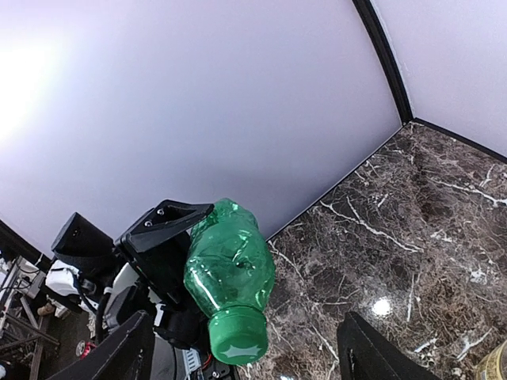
Q1. With a single light equally far from each, which of the green bottle located at (230, 269) or the green cap located at (238, 334) would shade a bigger patch of the surface behind it?
A1. The green bottle.

Q2. From one position equally far from both, which of the green bottle located at (230, 269) or the green cap located at (238, 334) would still fit entirely in the frame at a tighter zoom?
A2. The green cap.

Q3. If pixel rows were numbered from the bottom of the photo upward, which of the green cap located at (238, 334) or the green bottle located at (230, 269) would sit on a lower-numbered row?
A3. The green cap.

